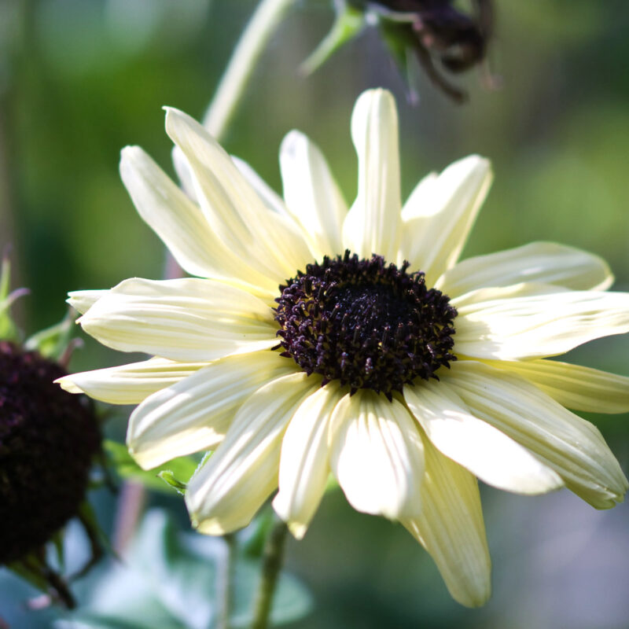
Question: How wide is the flower disc florets near (365,323), so I know how far to open the claw? Give it in centimeters.
Answer: 3

Question: i wonder if the elongated petal near (180,320) is wider than 3 cm
(yes/no)
Answer: no

Question: Need the elongated petal near (180,320)'s length. Give it in centimeters.
Answer: 3

Question: Report the depth value at the flower disc florets near (365,323). Give it in centimeters.
Answer: 21

Question: Camera distance of the elongated petal near (180,320)? Give it in centimeters.
Answer: 20

